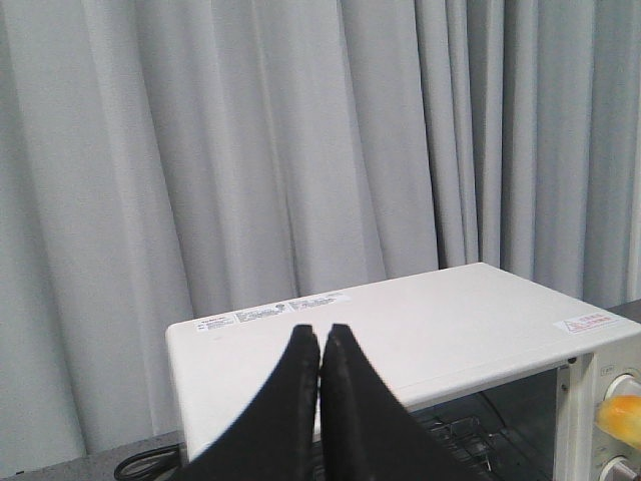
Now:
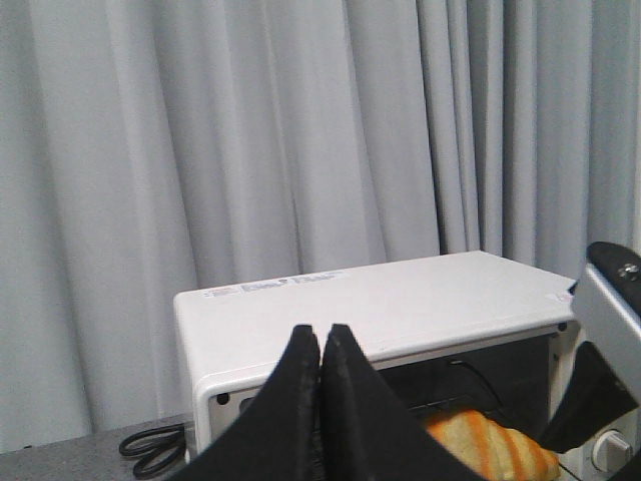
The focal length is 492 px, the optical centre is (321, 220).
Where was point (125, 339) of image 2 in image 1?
[117, 357]
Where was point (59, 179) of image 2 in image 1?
[41, 195]
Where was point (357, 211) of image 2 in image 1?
[353, 219]
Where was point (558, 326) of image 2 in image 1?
[568, 360]
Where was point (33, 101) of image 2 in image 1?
[10, 113]
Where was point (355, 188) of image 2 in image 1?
[351, 195]
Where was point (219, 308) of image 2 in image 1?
[214, 343]
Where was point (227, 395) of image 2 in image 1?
hidden
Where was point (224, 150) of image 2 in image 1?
[215, 160]
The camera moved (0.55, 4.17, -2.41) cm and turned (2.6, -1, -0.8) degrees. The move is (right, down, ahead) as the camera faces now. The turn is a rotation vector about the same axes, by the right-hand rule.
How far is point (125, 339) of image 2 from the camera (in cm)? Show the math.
Match in image 1: (117, 357)
Lens distortion: small
Without the rotation = (117, 357) rotated by (-2.6, 1, 0.8) degrees = (122, 377)
Shift in y = 377 - 339 = 38 px
Pixels from centre = 377 - 220 = 157 px
Depth = (focal length · move down - pixels from centre · move ahead) / shift = (492 · 4.17 - 157 · (-2.41)) / 38 = (2051.64 - (-378.37)) / 38 = 2430.01 / 38 = 63.9 cm
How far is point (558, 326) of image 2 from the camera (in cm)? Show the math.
Match in image 1: (568, 360)
Lens distortion: small
Without the rotation = (568, 360) rotated by (-2.6, 1, 0.8) degrees = (580, 389)
Shift in y = 389 - 326 = 63 px
Pixels from centre = 389 - 220 = 169 px
Depth = (focal length · move down - pixels from centre · move ahead) / shift = (492 · 4.17 - 169 · (-2.41)) / 63 = (2051.64 - (-407.29)) / 63 = 2458.93 / 63 = 39.0 cm
